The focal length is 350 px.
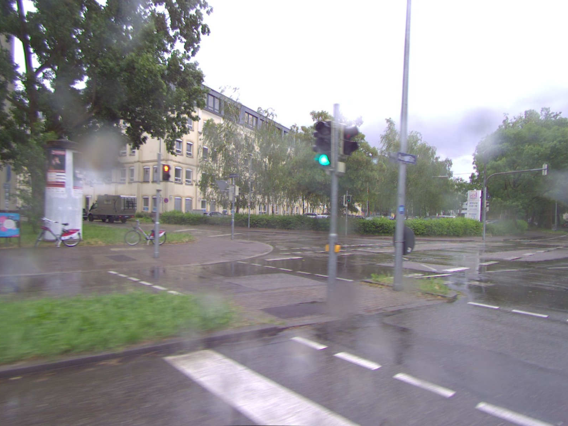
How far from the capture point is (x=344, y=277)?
8.65 m

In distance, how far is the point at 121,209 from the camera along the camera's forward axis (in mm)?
39052

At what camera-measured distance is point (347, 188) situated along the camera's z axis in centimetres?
3003

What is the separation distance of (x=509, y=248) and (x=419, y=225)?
10.7 meters

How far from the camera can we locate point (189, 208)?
1589 inches

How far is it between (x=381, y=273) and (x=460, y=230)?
27.1 meters

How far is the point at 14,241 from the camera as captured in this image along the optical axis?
1267 centimetres

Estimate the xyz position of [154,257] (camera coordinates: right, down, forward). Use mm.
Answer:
(-4349, 1453, 11502)

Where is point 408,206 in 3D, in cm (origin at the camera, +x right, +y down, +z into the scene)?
(1920, -99, 5552)

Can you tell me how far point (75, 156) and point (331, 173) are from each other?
12.3 m

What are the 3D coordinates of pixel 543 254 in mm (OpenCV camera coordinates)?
(11490, 1752, 16194)

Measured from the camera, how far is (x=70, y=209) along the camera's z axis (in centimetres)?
1393

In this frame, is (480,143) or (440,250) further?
(480,143)

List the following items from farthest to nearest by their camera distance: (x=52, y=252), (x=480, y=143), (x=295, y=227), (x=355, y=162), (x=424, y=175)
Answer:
(x=480, y=143) → (x=424, y=175) → (x=295, y=227) → (x=355, y=162) → (x=52, y=252)

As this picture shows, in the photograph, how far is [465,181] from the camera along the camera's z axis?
4421cm

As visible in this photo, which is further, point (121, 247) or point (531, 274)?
point (121, 247)

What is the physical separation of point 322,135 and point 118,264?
7.21m

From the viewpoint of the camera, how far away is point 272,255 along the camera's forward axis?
13.1 metres

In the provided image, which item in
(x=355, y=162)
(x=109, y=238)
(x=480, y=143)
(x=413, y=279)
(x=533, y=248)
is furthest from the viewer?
(x=480, y=143)

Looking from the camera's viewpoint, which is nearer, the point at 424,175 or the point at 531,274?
the point at 531,274

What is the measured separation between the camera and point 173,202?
46377 mm

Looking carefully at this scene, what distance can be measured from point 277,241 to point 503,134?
30.6 m

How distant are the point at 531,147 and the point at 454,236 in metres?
20.6
